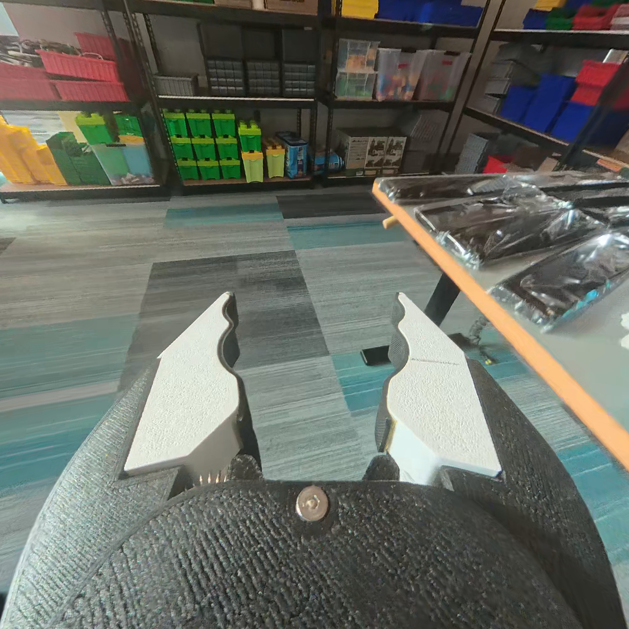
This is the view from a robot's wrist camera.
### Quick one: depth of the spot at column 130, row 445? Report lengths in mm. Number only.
64

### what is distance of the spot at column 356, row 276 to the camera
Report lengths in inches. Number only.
68.5

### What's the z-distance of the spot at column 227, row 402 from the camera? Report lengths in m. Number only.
0.074

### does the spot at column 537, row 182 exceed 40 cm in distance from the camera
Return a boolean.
true

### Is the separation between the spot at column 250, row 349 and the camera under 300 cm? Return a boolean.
true

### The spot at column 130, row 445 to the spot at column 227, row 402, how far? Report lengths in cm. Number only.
2.3

